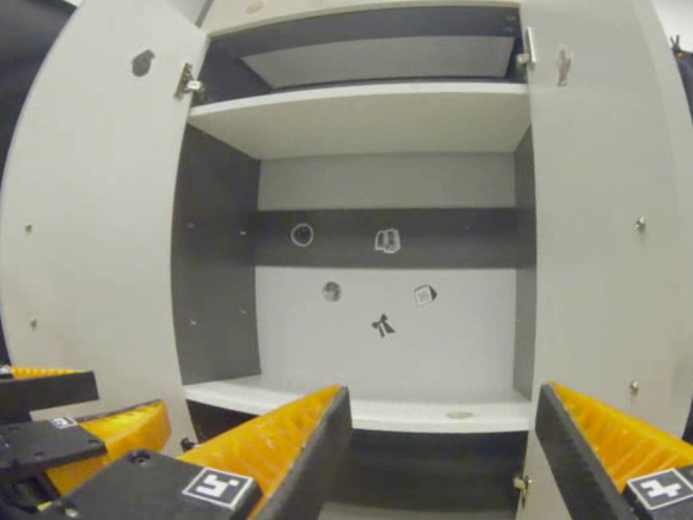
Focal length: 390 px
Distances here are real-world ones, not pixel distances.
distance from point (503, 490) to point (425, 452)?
17.4 cm
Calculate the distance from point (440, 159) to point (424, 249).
18.4 cm
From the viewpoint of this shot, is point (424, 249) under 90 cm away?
yes
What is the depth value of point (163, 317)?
48.1 cm
